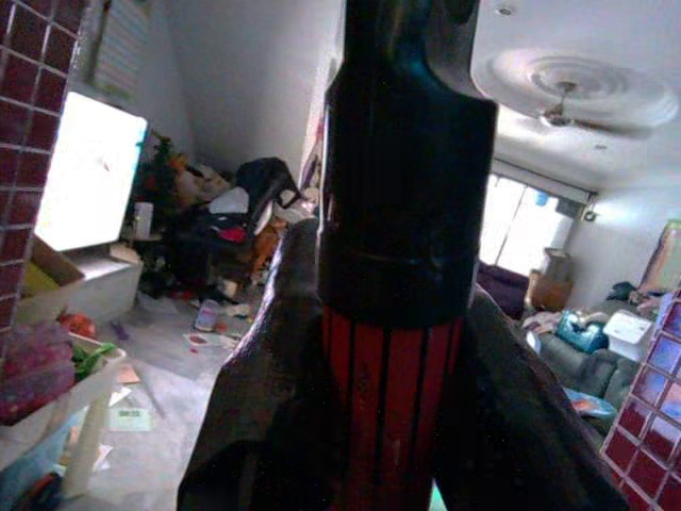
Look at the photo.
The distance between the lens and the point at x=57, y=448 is 105 centimeters.
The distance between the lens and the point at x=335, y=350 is 6 centimeters.
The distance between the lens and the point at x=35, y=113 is 52 centimeters.
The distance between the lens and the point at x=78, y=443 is 105 centimeters.
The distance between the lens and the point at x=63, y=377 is 86 centimeters.
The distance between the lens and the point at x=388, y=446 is 6 centimeters.
